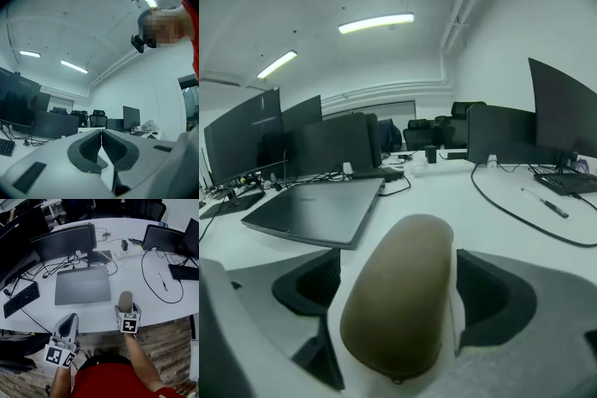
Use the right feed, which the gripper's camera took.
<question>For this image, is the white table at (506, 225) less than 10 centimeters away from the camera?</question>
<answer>no</answer>
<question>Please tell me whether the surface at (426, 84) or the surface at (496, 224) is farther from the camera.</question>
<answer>the surface at (426, 84)</answer>
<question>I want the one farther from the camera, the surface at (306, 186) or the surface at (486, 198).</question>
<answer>the surface at (306, 186)</answer>
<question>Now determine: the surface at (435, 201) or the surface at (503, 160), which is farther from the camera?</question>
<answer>the surface at (503, 160)</answer>
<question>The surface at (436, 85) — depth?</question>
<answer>225.4 centimeters</answer>
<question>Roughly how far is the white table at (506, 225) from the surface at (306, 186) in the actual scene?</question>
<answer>55.8 centimeters</answer>
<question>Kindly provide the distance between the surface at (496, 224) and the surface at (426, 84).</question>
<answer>332.5 centimeters</answer>
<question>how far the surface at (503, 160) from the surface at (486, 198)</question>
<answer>35.2 centimeters</answer>
